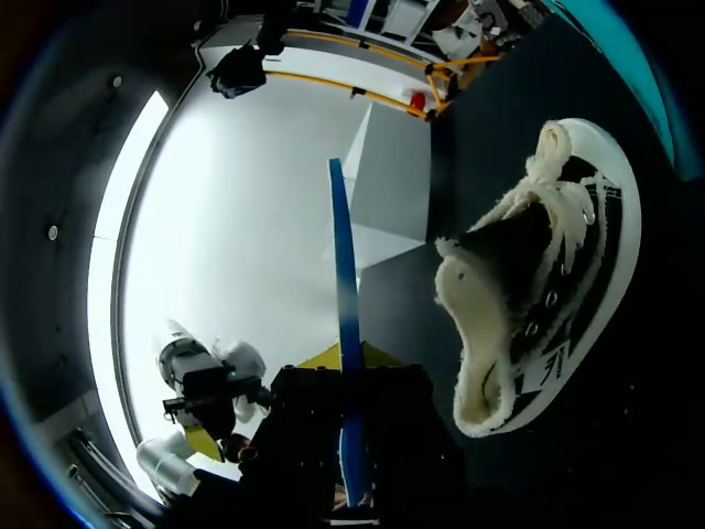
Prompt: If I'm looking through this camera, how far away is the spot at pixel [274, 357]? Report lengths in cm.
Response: Roughly 147.4 centimeters.

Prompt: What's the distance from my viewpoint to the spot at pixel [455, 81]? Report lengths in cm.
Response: The spot at pixel [455, 81] sits about 152.4 centimeters away.

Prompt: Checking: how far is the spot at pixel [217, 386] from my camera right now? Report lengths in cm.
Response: About 21.9 centimeters from the camera.

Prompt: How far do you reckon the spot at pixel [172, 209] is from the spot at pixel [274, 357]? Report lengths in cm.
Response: The distance is about 138.3 centimeters.

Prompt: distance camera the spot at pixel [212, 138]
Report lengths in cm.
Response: The depth is 148.1 centimeters.

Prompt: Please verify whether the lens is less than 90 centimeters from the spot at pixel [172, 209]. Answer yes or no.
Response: no

